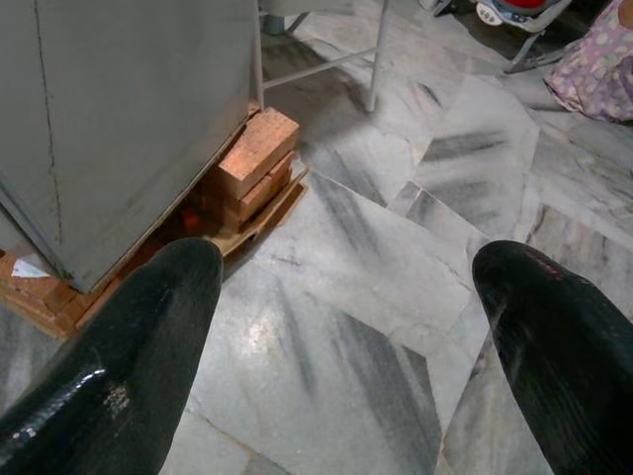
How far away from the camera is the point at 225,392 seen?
76.2cm

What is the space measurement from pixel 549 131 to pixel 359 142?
738 millimetres

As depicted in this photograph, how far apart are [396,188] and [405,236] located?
0.498ft

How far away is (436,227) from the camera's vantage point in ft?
3.49

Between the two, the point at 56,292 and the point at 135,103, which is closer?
the point at 135,103

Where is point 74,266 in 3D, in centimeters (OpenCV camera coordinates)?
(-31.3, 4.3, 51.7)

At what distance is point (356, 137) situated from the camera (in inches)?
46.23

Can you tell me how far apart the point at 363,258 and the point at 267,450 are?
0.46m

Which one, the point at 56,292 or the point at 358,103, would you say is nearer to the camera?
the point at 56,292

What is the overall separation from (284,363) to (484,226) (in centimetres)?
66.6

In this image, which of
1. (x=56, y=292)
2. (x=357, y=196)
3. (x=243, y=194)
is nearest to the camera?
(x=56, y=292)

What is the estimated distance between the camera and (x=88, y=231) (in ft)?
1.67

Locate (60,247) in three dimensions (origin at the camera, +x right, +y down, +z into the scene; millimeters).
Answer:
(-305, 18, 477)

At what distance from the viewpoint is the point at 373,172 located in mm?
1116

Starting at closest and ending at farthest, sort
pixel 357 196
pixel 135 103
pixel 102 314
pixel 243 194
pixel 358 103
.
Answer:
pixel 102 314
pixel 135 103
pixel 243 194
pixel 357 196
pixel 358 103

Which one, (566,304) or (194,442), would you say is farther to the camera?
(194,442)

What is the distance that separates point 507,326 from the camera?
8.6 centimetres

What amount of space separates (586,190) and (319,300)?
98.0 centimetres

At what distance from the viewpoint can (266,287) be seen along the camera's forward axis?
881 mm

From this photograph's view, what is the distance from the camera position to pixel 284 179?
976 mm

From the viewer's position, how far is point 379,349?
33.93 inches

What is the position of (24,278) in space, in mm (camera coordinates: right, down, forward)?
(-432, 67, 591)

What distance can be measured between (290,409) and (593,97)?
152.4 cm
